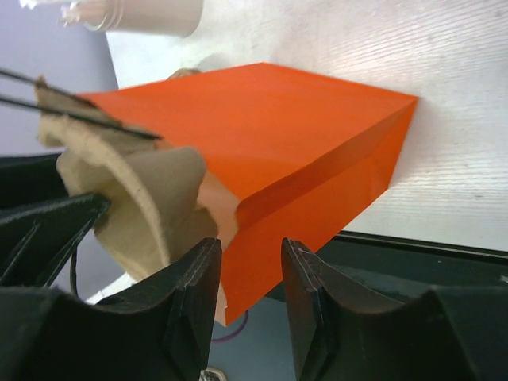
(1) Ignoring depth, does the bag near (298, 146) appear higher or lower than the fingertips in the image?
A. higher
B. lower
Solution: A
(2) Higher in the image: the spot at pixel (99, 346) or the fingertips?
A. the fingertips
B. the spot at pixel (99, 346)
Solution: A
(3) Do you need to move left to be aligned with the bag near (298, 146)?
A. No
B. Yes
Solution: A
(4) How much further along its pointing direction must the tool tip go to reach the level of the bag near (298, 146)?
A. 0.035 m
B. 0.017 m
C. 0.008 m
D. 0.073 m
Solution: D
